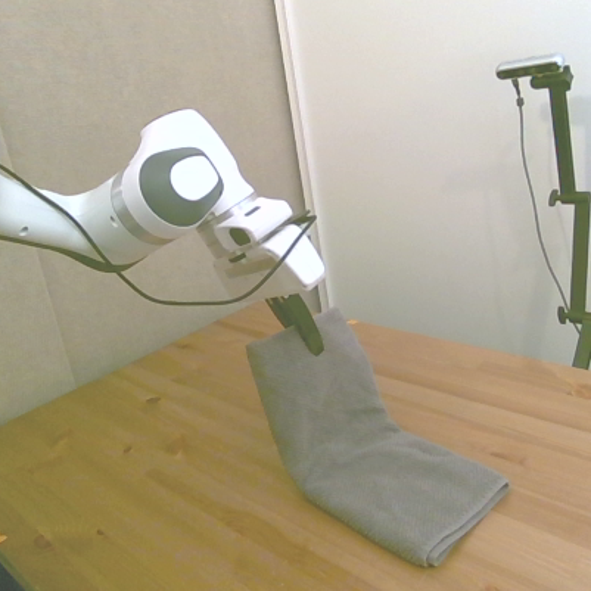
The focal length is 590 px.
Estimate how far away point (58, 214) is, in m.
0.624
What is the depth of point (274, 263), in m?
0.693
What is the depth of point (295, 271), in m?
0.663
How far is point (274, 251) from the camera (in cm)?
66.0
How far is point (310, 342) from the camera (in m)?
0.760
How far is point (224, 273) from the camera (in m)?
0.797
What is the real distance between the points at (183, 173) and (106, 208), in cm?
9.1
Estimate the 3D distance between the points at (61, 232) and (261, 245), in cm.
21.2
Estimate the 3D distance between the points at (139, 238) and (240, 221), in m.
0.113
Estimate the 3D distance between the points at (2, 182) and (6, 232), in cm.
4.9
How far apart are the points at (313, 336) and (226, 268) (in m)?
0.150
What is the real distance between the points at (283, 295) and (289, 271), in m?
0.068
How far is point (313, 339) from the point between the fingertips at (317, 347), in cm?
1.9
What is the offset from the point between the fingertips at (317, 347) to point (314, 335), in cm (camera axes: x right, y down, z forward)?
-0.3, -1.8, -1.2
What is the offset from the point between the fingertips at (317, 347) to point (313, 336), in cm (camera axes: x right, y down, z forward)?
-0.5, -1.6, -1.3
